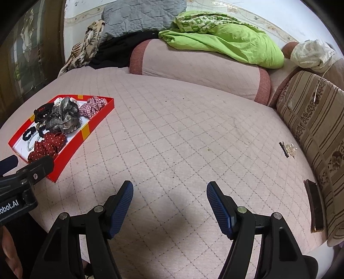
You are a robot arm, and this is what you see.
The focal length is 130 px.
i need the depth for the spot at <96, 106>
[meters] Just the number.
0.274
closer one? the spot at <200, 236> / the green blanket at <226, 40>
spot at <200, 236>
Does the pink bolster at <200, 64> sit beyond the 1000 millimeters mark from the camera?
No.
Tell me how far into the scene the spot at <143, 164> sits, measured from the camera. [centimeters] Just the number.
21.9
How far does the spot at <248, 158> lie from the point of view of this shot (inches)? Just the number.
10.2
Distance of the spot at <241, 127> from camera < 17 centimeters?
No.
